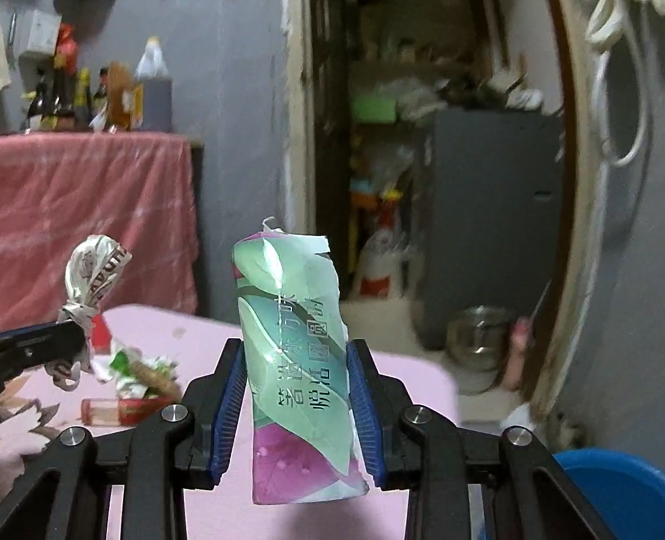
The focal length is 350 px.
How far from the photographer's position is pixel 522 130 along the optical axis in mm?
943

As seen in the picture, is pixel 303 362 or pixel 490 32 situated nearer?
pixel 303 362

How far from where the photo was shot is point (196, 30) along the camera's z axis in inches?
25.52

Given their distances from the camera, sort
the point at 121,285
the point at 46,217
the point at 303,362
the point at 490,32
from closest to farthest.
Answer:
the point at 303,362
the point at 46,217
the point at 121,285
the point at 490,32

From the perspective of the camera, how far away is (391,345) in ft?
4.208

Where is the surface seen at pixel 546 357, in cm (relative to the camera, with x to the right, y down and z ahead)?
(59.8, 24.3, 80.5)

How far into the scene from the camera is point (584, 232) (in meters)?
0.667

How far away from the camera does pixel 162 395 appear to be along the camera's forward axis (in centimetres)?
24.1

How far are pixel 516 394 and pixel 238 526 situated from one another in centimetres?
104.6

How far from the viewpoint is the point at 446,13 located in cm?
154.3

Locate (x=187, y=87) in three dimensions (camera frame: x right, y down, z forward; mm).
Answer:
(-342, -445, 698)

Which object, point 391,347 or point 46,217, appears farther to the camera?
point 391,347

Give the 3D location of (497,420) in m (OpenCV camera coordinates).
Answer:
(0.486, 0.431, 0.849)

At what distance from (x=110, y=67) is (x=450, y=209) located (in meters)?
1.031

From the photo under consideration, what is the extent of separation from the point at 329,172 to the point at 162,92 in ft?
3.226

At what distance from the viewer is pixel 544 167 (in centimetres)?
96.6

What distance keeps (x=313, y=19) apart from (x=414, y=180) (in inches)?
34.64

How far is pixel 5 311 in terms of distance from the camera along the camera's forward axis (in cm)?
27.2

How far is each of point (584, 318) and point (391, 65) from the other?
1633 mm

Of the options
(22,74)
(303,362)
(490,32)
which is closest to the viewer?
(303,362)

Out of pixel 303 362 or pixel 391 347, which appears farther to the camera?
pixel 391 347

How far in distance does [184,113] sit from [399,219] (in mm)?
1182

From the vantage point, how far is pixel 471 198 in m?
1.030
